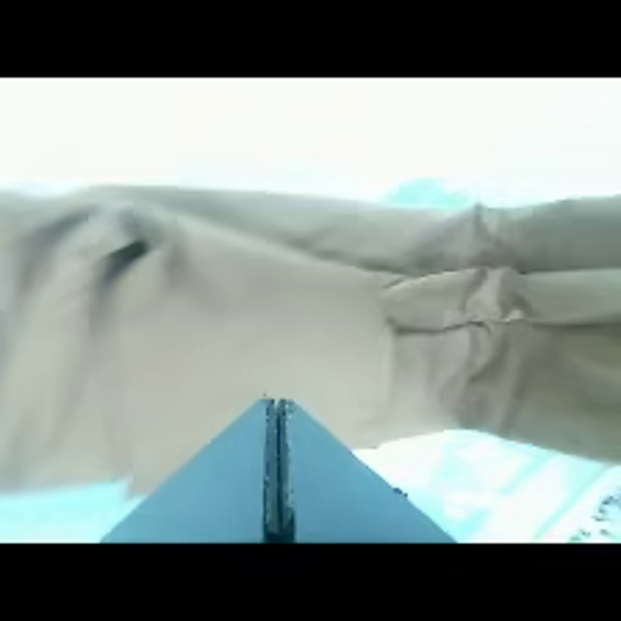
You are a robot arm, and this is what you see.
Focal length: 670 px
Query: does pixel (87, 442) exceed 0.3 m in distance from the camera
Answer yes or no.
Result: yes
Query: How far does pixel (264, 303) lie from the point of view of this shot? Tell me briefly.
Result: Roughly 0.394 m from the viewpoint.
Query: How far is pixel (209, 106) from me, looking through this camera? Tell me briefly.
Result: Depth: 0.374 m.
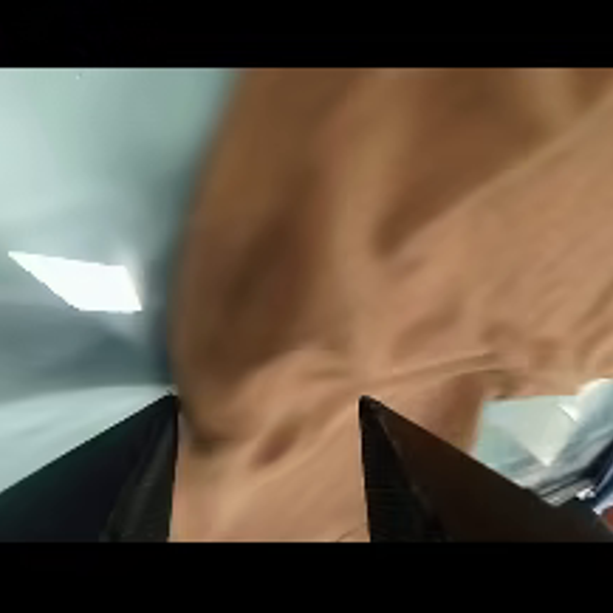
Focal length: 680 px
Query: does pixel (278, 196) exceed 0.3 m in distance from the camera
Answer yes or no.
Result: no
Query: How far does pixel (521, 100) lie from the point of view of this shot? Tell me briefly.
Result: Roughly 0.190 m from the viewpoint.
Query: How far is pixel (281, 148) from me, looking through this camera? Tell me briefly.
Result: Depth: 0.147 m.
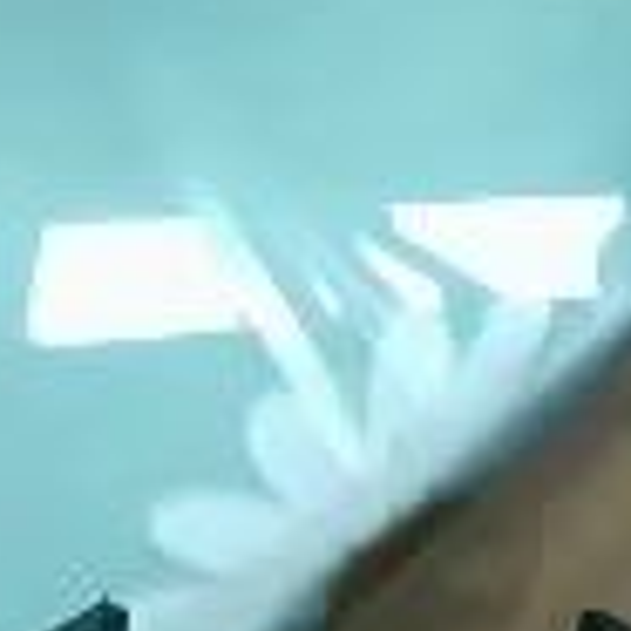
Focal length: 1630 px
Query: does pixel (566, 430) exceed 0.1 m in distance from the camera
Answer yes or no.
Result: yes
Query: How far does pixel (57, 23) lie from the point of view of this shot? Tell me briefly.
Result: Roughly 0.178 m from the viewpoint.
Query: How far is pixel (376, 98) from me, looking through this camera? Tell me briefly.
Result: Depth: 0.206 m.
